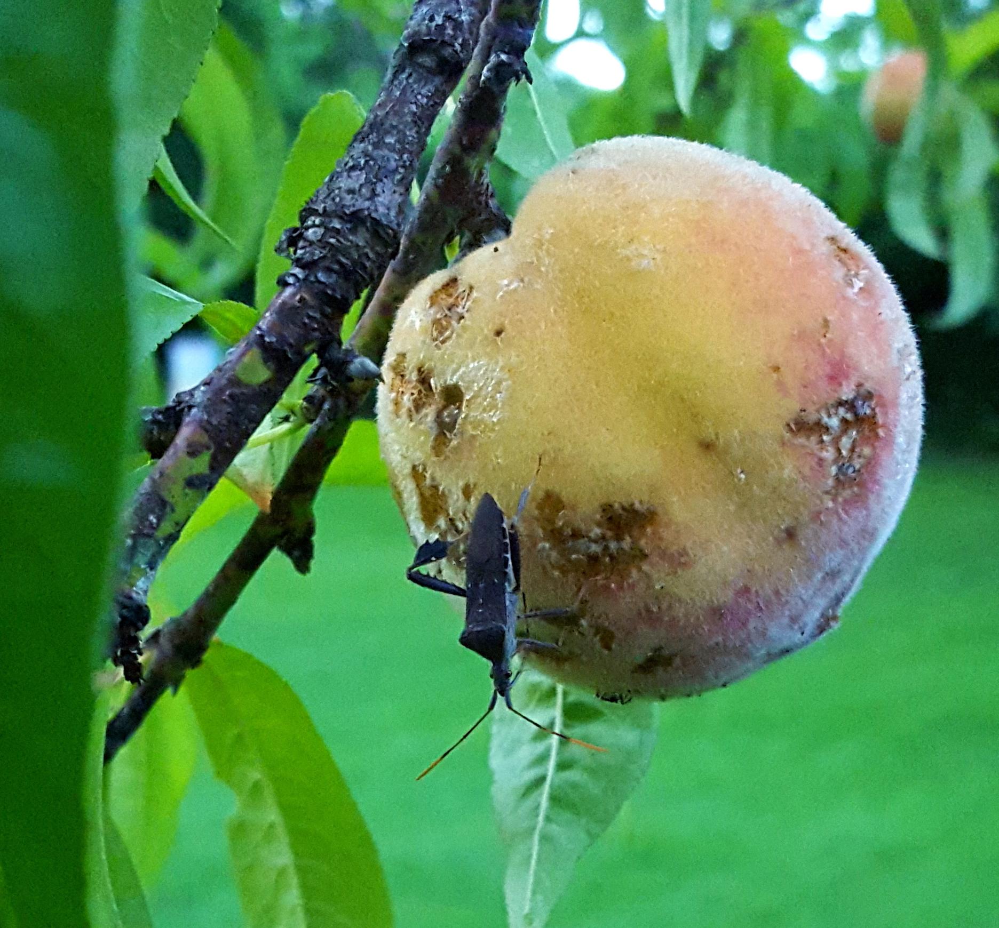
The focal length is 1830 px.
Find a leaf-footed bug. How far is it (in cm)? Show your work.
Location: (490, 605)
Edges: (483, 495), (515, 714)
Span in pixels = sqrt((515 - 483)**2 + (714 - 495)**2) = 221 px
Real span ~ 2.0 cm
Depth = focal length * real span / span in pixels = 1830 * 2.0 / 221 = 16.6 cm
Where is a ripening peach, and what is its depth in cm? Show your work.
Location: (661, 414)
Edges: (565, 162), (761, 665)
Span in pixels = sqrt((761 - 565)**2 + (665 - 162)**2) = 540 px
Real span ~ 4.6 cm
Depth = focal length * real span / span in pixels = 1830 * 4.6 / 540 = 15.6 cm
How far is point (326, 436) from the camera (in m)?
0.164
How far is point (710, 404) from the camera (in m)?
0.153
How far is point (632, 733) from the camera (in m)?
0.195
